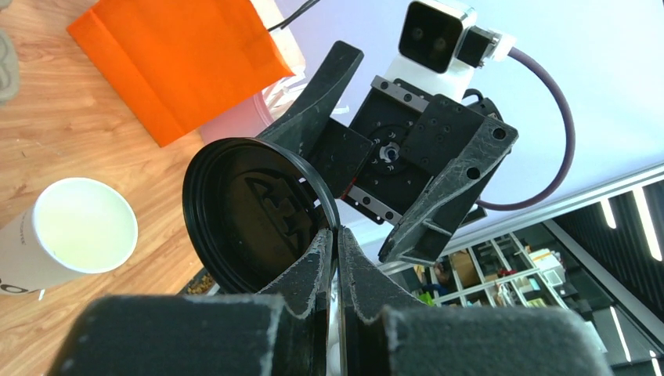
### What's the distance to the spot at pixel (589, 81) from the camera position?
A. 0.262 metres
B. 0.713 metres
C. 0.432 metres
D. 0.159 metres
B.

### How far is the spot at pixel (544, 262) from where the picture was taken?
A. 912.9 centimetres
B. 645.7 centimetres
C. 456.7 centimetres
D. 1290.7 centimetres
C.

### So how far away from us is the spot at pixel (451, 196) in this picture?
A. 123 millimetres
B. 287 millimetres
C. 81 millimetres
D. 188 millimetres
D.

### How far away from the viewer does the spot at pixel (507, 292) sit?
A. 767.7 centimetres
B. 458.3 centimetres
B.

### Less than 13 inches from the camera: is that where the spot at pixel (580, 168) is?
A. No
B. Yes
A.

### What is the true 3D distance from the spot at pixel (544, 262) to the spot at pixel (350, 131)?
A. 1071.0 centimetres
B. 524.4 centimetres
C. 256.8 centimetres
B.

